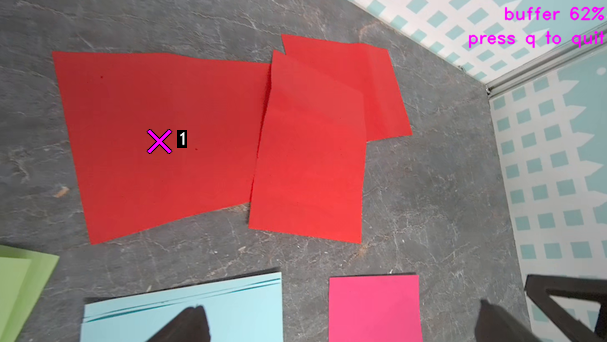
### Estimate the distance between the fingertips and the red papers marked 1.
9.3 inches

